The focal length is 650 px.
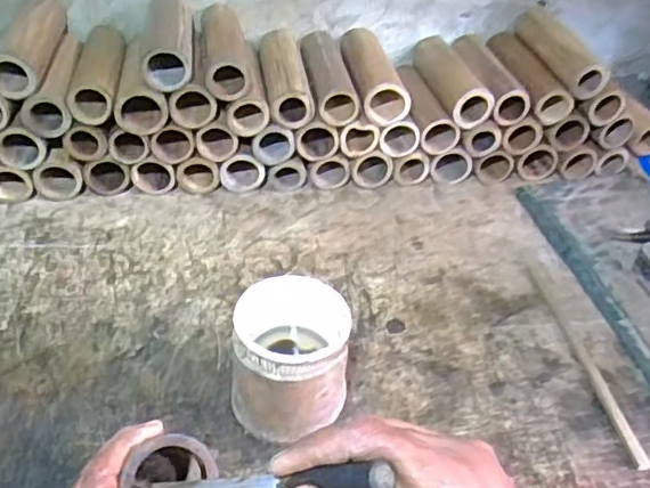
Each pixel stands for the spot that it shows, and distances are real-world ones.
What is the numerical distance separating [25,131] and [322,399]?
1.596 feet

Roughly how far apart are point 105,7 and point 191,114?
21.8cm

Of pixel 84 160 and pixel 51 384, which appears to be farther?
pixel 84 160

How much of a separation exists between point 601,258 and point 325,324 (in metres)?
0.414

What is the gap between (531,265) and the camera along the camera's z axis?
31.28 inches

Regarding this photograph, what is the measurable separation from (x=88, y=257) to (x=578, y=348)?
0.556m

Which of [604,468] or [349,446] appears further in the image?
[604,468]

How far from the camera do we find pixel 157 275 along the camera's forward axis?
73.8 cm

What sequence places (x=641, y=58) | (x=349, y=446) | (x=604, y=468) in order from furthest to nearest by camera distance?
(x=641, y=58) > (x=604, y=468) > (x=349, y=446)

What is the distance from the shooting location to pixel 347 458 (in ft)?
0.833

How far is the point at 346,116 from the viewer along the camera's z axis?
2.693ft

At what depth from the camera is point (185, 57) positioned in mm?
741

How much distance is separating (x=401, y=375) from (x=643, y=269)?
12.66 inches

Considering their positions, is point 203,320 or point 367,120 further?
point 367,120

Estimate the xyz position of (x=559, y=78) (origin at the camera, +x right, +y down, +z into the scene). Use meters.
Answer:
(0.305, -0.216, 0.849)

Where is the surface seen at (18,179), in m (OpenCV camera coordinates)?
(-0.389, -0.082, 0.828)

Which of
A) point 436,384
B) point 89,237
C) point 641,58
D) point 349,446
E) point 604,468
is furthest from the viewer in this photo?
point 641,58

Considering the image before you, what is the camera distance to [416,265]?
2.546 ft

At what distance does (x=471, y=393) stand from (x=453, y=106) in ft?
1.269

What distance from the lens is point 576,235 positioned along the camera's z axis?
2.734 feet

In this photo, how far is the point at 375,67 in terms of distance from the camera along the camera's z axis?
82.8 centimetres

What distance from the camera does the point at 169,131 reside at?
0.799m

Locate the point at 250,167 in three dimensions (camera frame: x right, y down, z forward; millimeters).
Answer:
(-98, -101, 857)
